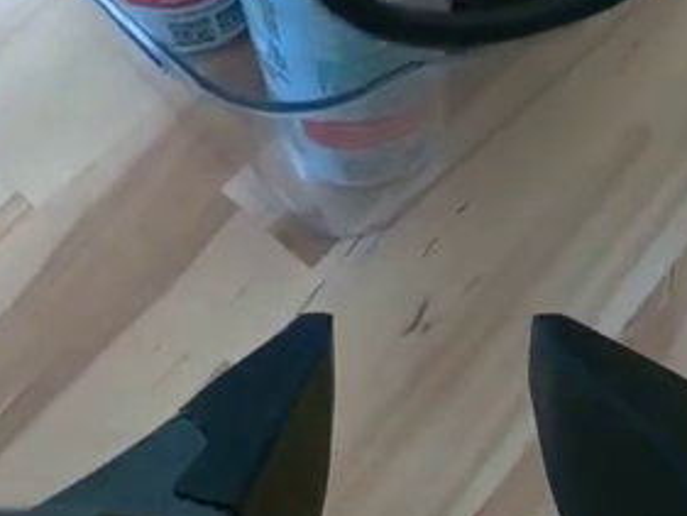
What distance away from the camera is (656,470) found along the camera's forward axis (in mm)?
70

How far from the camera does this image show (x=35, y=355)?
0.850 feet

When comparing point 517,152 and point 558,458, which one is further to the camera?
point 517,152

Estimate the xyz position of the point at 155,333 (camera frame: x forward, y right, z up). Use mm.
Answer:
(258, -60, -24)

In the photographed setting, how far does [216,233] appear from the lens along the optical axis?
268 mm

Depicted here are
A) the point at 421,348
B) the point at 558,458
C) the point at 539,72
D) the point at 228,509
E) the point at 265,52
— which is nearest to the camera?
the point at 228,509

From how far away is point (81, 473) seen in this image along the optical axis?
0.25 metres

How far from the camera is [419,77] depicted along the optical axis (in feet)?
0.69

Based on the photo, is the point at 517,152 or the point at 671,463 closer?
the point at 671,463

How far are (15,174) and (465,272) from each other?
0.16 meters

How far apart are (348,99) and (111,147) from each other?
111 mm

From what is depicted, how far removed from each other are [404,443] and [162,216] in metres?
0.11

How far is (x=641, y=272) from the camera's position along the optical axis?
0.25 m

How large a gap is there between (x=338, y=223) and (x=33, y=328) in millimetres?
105

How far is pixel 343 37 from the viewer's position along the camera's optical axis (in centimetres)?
18.7

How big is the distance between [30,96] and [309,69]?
142 mm

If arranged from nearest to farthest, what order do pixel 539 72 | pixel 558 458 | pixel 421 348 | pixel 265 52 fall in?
pixel 558 458
pixel 265 52
pixel 421 348
pixel 539 72

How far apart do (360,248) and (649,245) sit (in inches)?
3.69

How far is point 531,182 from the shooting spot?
0.866 ft

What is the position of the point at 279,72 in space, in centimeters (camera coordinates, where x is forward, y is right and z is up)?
(20.8, -1.7, 4.9)

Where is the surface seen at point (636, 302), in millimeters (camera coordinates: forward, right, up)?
(247, 93, -14)

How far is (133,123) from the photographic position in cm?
28.4
